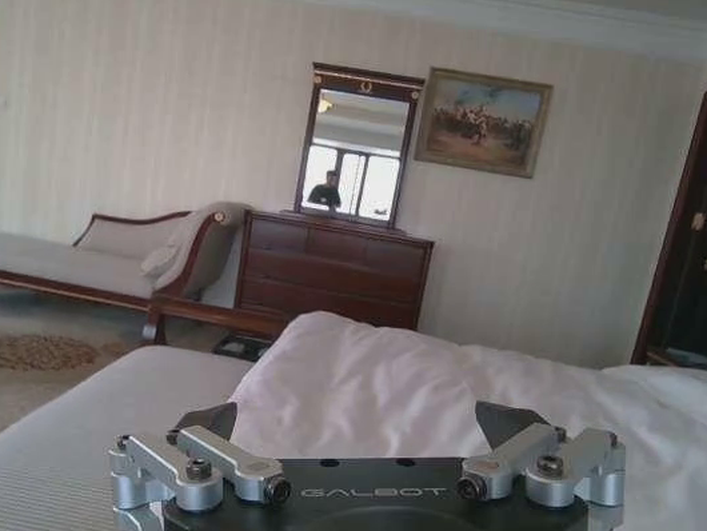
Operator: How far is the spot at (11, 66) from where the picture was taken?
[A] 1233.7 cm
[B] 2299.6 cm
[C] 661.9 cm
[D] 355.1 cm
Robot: [D]
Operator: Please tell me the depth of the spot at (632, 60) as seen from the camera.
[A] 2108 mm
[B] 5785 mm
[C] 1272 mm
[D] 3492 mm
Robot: [D]
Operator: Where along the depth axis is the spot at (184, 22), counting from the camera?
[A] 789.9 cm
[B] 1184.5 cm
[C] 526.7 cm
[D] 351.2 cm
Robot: [D]
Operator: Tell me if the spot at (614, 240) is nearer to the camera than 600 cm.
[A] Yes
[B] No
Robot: [A]
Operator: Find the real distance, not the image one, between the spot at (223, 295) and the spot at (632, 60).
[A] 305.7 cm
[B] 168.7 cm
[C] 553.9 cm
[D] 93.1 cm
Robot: [A]
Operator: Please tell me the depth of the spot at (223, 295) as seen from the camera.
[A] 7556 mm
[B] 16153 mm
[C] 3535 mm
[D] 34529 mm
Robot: [C]
